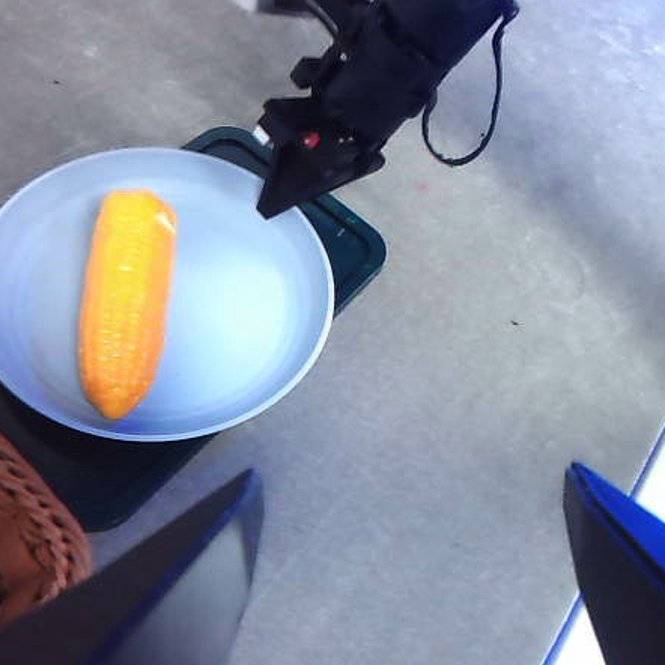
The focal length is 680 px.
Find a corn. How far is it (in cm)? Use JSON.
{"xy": [127, 300], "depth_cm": 38.4}
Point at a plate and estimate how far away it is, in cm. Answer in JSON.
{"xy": [277, 337], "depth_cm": 44.0}
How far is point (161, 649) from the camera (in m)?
0.084
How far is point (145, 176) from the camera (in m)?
0.453
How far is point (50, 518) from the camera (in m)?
0.299
